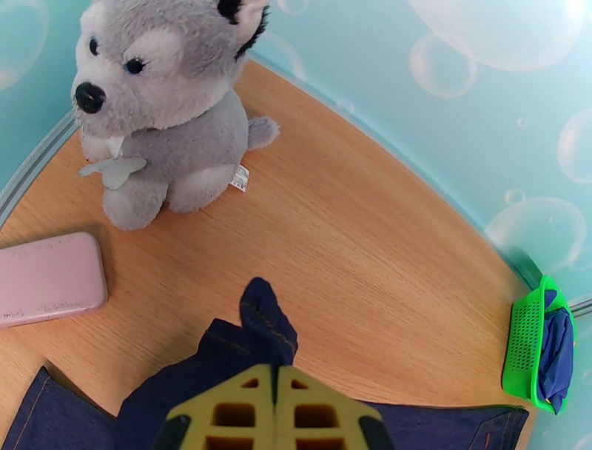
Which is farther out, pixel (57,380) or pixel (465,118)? pixel (465,118)
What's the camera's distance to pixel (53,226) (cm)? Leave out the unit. 24
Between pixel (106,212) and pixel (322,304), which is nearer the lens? pixel (106,212)
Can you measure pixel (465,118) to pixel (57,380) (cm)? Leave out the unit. 60
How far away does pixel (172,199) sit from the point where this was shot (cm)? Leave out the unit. 27
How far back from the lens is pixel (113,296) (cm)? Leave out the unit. 25
